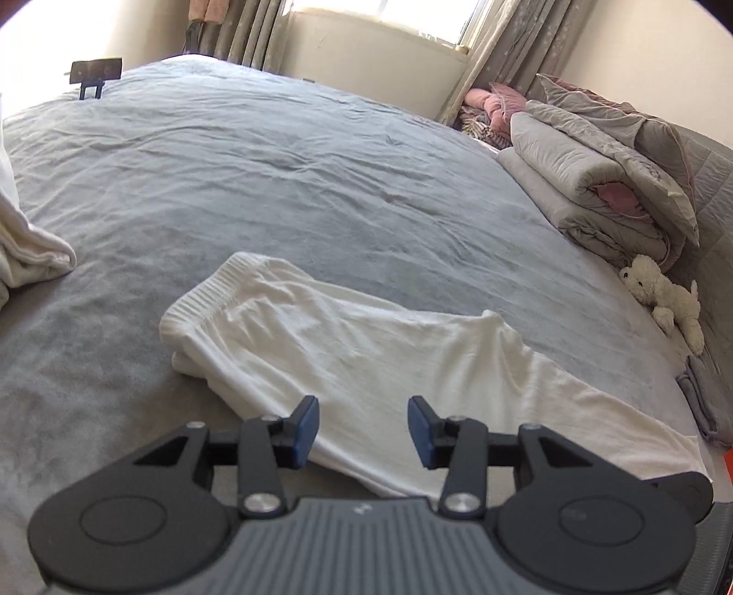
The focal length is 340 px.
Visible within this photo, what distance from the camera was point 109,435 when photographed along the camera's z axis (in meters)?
0.150

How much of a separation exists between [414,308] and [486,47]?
235.6cm

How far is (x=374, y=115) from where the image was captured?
3.204ft

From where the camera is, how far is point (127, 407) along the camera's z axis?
6.54 inches

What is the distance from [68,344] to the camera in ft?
0.558

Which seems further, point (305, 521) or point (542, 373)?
point (542, 373)

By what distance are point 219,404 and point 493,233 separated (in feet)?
1.650

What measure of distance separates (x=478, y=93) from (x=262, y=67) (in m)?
1.483

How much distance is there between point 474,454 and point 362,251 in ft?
0.997

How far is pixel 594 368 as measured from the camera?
0.369 metres

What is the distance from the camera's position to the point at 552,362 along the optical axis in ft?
1.037

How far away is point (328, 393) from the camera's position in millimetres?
215

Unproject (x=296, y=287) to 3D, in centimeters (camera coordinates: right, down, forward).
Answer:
(-5.0, -2.7, 26.1)

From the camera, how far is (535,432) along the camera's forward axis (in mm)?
86

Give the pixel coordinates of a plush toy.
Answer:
(662, 293)

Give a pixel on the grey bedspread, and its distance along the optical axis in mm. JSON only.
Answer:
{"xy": [284, 183], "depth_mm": 419}

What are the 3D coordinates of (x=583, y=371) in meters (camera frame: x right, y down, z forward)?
(0.271, 0.060, 0.352)

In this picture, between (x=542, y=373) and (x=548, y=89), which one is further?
(x=548, y=89)

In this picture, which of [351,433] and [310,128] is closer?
[351,433]
